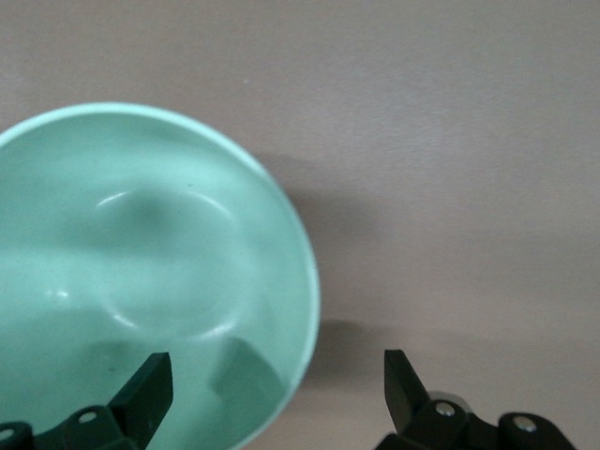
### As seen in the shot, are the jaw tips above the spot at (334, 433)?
yes

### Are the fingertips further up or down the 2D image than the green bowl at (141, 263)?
down

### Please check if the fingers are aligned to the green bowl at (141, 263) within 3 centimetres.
no

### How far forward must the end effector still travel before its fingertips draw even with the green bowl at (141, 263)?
0.008 metres

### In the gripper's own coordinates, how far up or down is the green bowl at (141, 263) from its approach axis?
0.042 metres up

